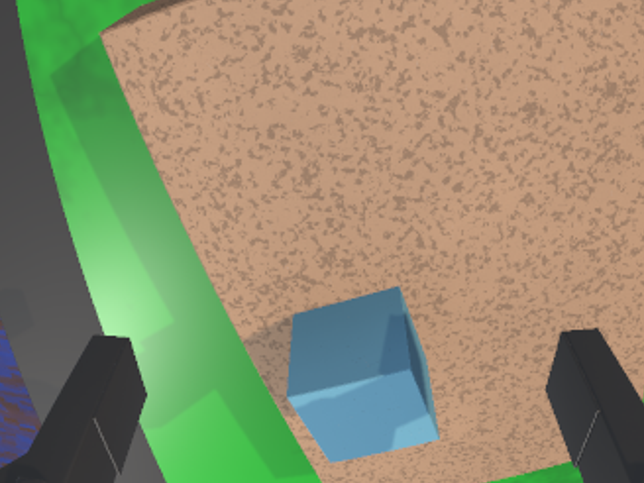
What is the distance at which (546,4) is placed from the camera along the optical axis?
13.1 centimetres

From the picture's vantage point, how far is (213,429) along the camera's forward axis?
287 mm

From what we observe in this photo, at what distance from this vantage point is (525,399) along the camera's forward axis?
21.6cm

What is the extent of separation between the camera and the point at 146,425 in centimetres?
28.9

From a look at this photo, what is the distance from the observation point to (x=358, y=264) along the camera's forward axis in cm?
17.8

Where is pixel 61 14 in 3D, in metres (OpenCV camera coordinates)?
(-0.089, -0.074, 0.169)

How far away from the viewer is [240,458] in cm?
30.2

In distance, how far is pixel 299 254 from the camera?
0.579 feet

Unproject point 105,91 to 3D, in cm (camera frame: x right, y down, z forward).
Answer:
(-7.6, -5.1, 18.5)

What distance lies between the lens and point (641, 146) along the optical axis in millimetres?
152
